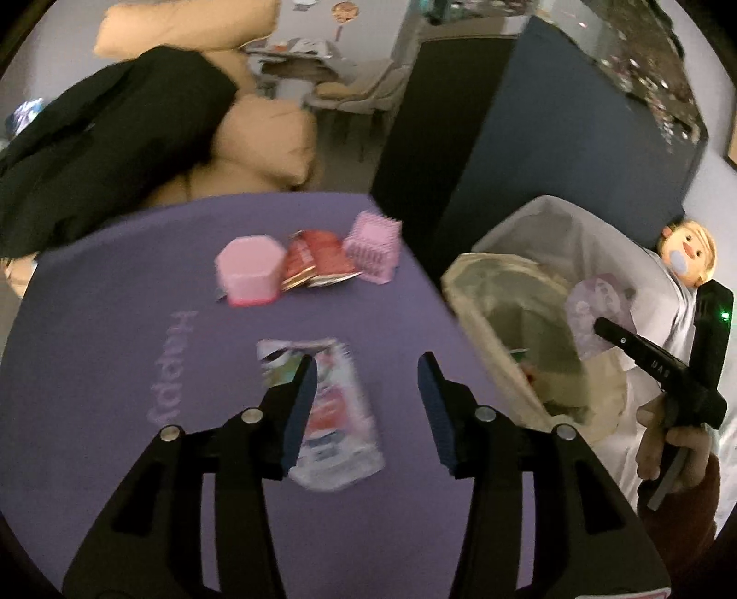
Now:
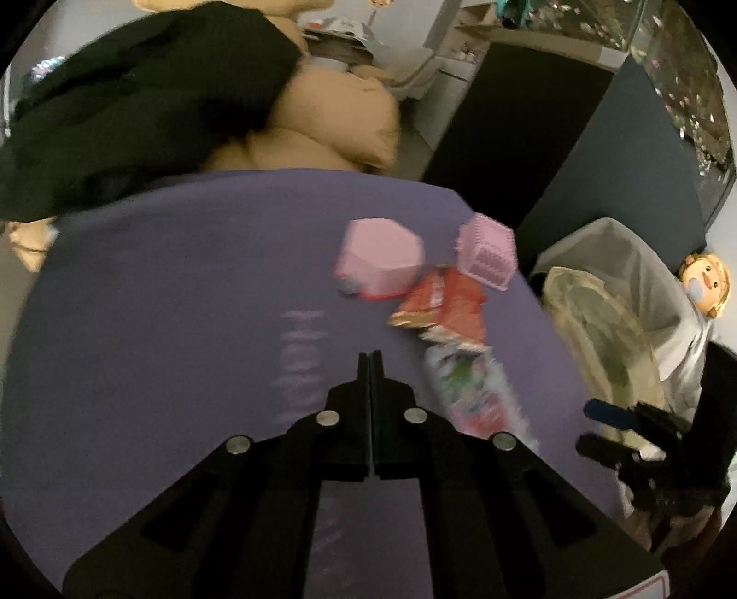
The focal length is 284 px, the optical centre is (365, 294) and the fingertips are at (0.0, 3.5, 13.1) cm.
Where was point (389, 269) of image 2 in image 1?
[246, 280]
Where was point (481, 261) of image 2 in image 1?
[352, 256]
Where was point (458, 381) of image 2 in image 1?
[287, 372]
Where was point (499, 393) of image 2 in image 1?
[342, 386]
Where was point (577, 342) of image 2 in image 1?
[476, 328]
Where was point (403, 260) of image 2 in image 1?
[260, 271]
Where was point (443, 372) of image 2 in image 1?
[272, 364]
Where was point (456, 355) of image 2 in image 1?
[291, 350]
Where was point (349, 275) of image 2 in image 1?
[221, 286]
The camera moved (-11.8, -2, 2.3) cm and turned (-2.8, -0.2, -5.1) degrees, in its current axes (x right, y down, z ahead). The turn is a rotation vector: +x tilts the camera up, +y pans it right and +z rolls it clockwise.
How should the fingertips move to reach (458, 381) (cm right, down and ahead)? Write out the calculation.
Same point in image 1: (287, 372)
Lens distortion: small
With the camera's turn undone = (287, 372) rotated by (2.8, 0.2, 5.1) degrees = (283, 350)
Disparity in x = 283 - 458 = -175 px
Pixels from centre = 283 - 365 = -82 px
Depth = (focal length * move right - pixels from centre * move ahead) / disparity = (284 * (-11.8) - (-82) * 2.3) / (-175) = (-3351.2 - (-188.6)) / (-175) = -3162.6 / (-175) = 18.1 cm
Right of the camera: about 6.4 cm
Down from the camera: about 6.0 cm
Offset = (right, down, depth) - fingertips = (6.4, 6.0, 18.1) - (0.0, 3.5, 13.1) = (6.4, 2.5, 5.0) cm
If I closed now, would that point be between the fingertips? no
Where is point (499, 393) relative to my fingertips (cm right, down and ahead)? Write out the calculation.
Same point in image 1: (342, 386)
Lens distortion: too large to triangulate
Estimated depth: about 18.0 cm
Right of the camera: about 9.7 cm
Down from the camera: about 7.2 cm
Offset = (right, down, depth) - fingertips = (9.7, 7.2, 18.0) - (0.0, 3.5, 13.1) = (9.7, 3.7, 4.9) cm
If I closed now, would that point be between the fingertips? no
